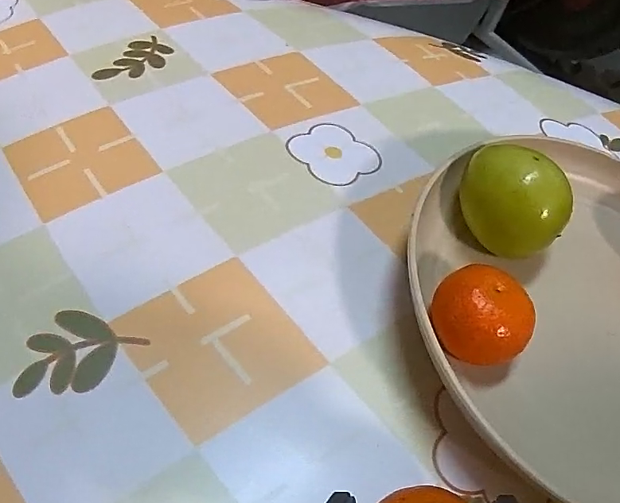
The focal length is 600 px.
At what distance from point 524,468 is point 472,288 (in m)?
0.063

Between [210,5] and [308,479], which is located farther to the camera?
[210,5]

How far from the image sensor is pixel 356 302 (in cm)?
22.2

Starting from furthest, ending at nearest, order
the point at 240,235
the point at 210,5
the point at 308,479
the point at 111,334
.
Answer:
the point at 210,5 > the point at 240,235 > the point at 111,334 > the point at 308,479

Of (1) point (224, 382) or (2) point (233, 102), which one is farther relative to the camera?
(2) point (233, 102)

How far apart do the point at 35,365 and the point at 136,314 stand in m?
0.040

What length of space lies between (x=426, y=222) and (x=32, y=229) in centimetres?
15.4

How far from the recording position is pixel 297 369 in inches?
7.90

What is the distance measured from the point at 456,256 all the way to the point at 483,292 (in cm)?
4.1

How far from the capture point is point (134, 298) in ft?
0.681

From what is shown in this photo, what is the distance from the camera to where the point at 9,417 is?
0.564ft

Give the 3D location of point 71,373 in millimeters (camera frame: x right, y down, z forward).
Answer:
(-81, 37, 185)

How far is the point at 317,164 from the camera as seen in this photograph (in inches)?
10.52

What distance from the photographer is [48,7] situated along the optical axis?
0.325m

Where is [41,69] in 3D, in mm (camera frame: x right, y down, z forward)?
(-143, -101, 284)

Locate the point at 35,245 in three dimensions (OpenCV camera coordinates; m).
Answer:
(-0.107, -0.007, 0.215)

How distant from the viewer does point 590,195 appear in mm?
276

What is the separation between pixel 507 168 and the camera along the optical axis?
0.223 meters

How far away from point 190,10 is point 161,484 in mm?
278

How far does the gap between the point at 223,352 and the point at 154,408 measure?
0.031 m

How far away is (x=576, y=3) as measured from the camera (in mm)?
1149

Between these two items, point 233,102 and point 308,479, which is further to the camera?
point 233,102

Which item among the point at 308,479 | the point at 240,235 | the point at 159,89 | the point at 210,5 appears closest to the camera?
the point at 308,479
